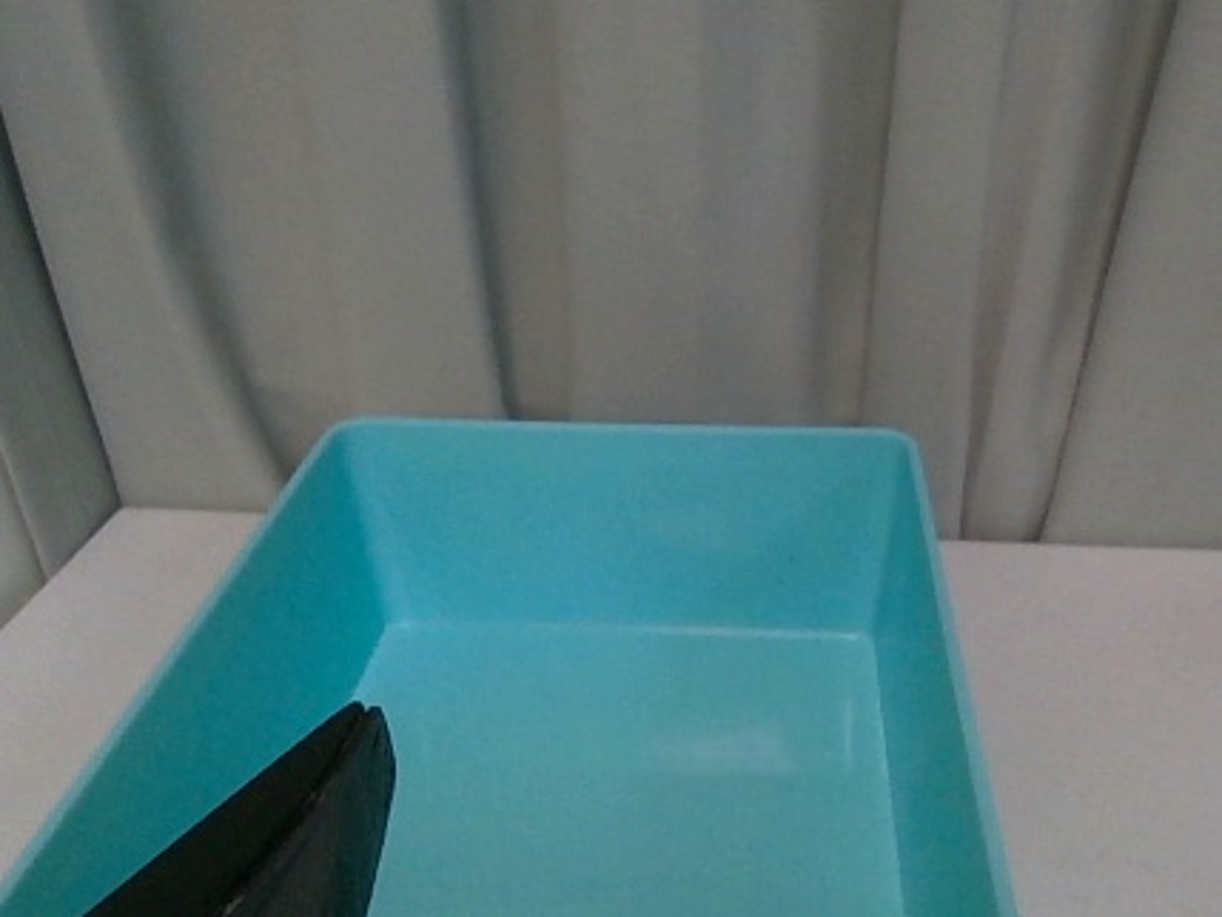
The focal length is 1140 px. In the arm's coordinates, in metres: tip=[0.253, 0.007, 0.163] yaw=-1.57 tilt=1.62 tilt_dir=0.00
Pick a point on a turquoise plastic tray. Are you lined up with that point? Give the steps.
Turquoise plastic tray: at (693, 887)
Going straight down, the gripper lands: below the image
Error right in the image ≈ -0.014 m
Error up in the image ≈ 0.203 m
Image right, in the arm's axes = (cos(yaw), sin(yaw)) = (cos(-1.57), sin(-1.57)) = (0.001, -1.000)
Image up, in the arm's axes = (-sin(yaw), cos(yaw)) = (1.000, 0.001)
Move = error right × image right + error up × image up = -0.014 × (0.001, -1.000) + 0.203 × (1.000, 0.001) = (0.203, 0.014) m
Target = tip + move = (0.253, 0.007) + (0.203, 0.014) = (0.456, 0.021) m
Length of the move = √(0.203² + 0.014²) = 0.203 m
Lined up (within 0.02 m)? 0.203 ≥ 0.02, so no
